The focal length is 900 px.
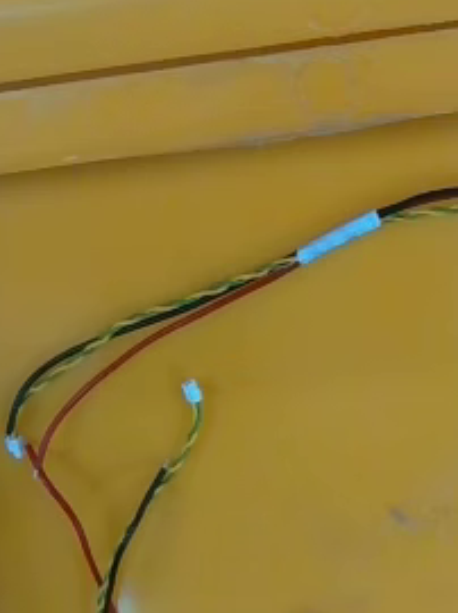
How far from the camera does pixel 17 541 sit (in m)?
0.282

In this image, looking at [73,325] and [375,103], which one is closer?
[375,103]

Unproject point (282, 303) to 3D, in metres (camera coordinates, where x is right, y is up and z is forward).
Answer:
(0.015, 0.001, 0.246)

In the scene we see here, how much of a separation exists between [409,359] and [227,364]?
51mm

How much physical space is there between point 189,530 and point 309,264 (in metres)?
0.092

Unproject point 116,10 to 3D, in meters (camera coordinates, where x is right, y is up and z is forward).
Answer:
(-0.020, 0.053, 0.162)

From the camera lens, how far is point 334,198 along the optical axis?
9.20 inches

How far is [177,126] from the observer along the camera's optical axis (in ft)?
0.549

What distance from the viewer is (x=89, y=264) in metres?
0.248

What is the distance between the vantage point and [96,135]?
17.0cm

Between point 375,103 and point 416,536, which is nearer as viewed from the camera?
point 375,103

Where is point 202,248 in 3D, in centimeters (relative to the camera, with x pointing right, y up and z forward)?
(-0.7, 1.6, 24.2)

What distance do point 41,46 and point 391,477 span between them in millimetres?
160

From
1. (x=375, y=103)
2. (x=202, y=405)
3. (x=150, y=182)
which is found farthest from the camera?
(x=202, y=405)

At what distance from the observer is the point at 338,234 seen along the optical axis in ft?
0.767

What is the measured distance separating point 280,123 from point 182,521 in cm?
14.9

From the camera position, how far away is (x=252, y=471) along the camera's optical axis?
0.266 metres

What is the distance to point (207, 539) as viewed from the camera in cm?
27.6

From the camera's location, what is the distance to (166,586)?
0.931 ft

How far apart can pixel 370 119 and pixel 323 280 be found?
84mm

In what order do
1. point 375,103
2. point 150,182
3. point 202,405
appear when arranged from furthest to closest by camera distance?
point 202,405 → point 150,182 → point 375,103

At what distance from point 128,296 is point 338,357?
61 mm

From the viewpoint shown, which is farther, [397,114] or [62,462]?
[62,462]
